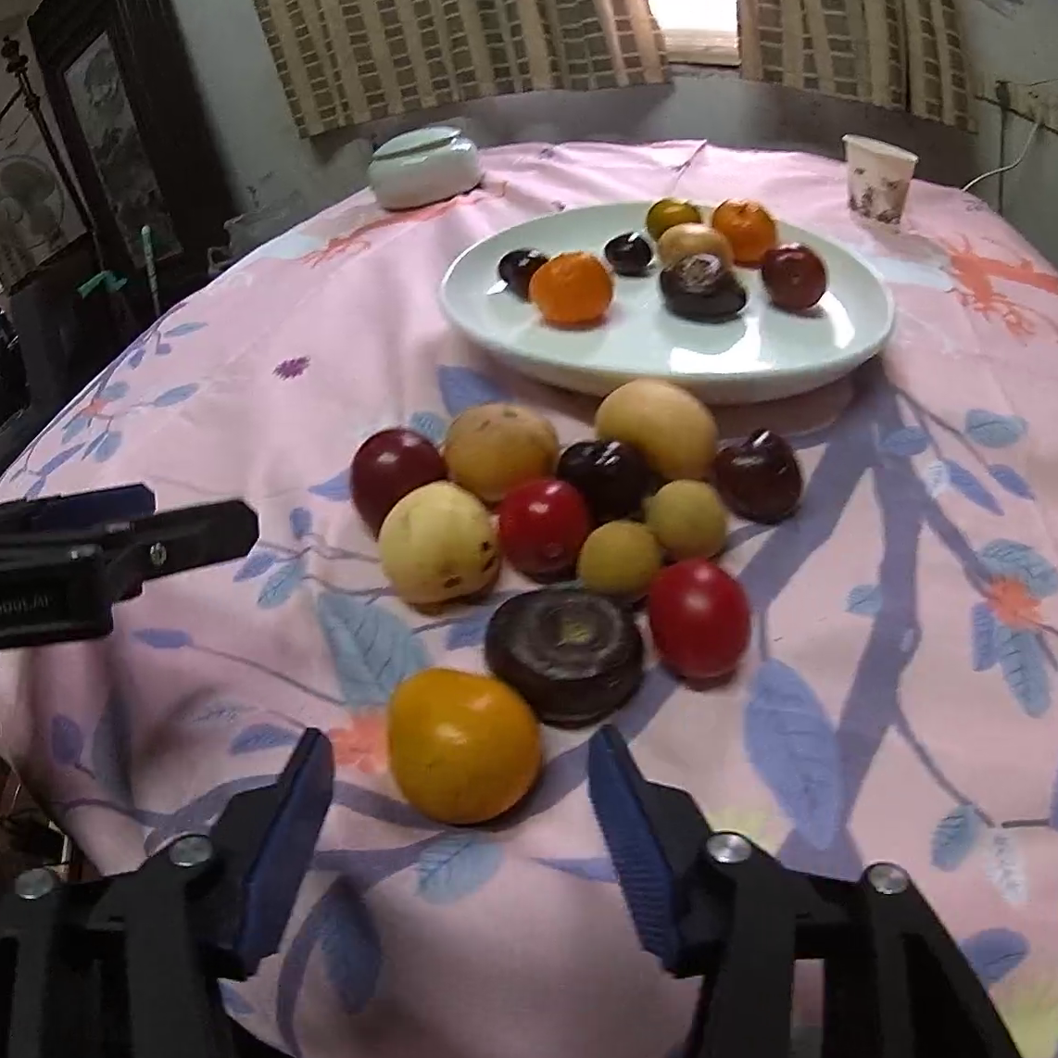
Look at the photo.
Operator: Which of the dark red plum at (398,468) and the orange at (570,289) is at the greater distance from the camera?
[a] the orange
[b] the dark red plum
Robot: a
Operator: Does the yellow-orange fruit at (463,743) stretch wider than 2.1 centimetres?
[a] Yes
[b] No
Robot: a
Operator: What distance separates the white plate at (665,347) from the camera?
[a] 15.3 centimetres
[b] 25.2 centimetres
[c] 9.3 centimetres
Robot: b
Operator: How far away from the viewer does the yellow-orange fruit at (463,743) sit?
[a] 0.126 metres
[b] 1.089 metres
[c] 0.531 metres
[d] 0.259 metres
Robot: a
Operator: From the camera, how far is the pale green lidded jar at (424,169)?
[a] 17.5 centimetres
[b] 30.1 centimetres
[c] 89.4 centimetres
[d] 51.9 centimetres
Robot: d
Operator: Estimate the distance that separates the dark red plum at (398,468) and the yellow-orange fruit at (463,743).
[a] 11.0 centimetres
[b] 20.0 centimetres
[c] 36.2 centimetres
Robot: a
